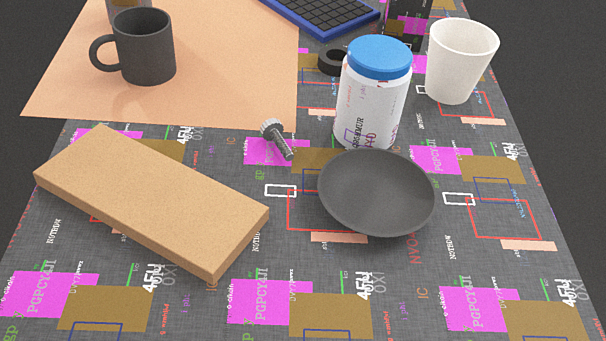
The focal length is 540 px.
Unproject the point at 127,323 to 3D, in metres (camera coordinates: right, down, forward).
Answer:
(-0.158, 0.138, 0.483)

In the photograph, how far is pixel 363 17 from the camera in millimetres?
864

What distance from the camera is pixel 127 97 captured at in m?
0.70

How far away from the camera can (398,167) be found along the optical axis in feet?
2.06

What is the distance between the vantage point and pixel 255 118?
693 mm

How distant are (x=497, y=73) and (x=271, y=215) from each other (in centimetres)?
180.1

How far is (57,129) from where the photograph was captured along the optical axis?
172.8 centimetres

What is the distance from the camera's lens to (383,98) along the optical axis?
0.59m

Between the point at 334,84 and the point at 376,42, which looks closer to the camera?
the point at 376,42

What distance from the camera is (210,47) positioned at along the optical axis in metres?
0.80

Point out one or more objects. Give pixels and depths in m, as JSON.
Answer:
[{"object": "mug", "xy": [140, 51], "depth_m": 0.682}, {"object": "bolt", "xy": [274, 134], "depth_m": 0.646}, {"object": "jar", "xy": [372, 91], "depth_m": 0.588}]

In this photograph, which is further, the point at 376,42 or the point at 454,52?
the point at 454,52

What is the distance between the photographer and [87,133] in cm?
62.1

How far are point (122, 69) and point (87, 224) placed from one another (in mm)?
250

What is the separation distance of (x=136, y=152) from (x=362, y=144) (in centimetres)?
26.3

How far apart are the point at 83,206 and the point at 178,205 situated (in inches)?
3.92

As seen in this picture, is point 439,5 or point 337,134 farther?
point 439,5

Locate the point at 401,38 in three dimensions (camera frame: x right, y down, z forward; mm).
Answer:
(149, -200, 816)
